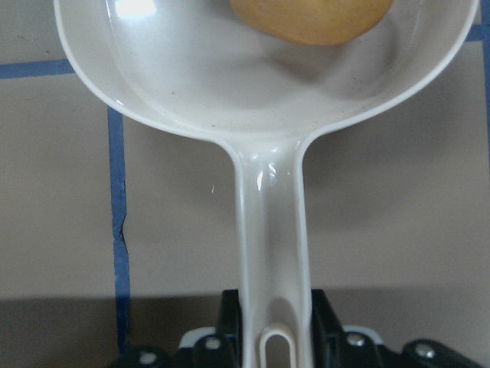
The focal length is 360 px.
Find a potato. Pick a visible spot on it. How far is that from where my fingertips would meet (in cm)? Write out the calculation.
Where the fingertips would meet: at (272, 312), depth ≈ 16.0 cm
Potato: at (307, 22), depth ≈ 19.3 cm
Forward = object depth − fingertip depth = 19.3 − 16.0 = 3.3 cm
Right of the fingertips ≈ 2.1 cm
Down from the fingertips ≈ -14.5 cm
Distance = √(forward² + right² + down²) = √(3.3² + 2.1² + (-14.5)²) = 15.0 cm
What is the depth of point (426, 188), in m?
0.22
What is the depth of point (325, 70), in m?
0.22
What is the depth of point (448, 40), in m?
0.17
